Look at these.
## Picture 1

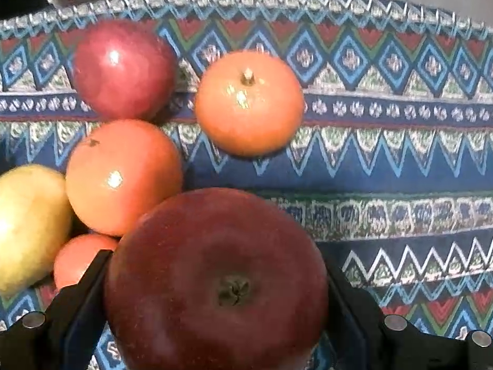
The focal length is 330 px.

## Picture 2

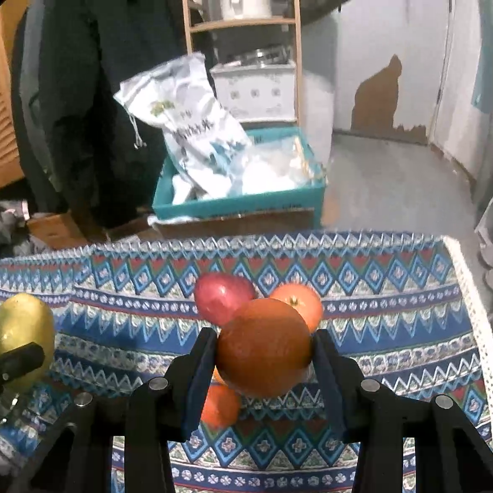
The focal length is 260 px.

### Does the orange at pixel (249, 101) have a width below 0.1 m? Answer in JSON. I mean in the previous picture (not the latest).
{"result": true}

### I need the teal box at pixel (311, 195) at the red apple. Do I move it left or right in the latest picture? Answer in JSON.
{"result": "left"}

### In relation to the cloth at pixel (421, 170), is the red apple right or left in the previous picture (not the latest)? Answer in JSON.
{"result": "left"}

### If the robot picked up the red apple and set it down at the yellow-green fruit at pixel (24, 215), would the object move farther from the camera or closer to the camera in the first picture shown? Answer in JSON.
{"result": "farther"}

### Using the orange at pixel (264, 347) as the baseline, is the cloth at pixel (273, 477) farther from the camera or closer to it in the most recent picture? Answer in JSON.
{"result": "farther"}

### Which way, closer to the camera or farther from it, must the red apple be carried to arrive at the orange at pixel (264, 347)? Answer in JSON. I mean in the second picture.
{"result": "closer"}

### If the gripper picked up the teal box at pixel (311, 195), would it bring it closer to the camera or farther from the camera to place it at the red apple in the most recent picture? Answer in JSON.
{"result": "closer"}

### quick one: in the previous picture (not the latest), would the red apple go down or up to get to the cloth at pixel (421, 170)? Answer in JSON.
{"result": "up"}

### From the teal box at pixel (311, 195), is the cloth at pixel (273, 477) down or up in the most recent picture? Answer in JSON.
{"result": "down"}

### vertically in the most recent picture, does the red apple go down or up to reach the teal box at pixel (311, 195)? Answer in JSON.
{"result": "up"}

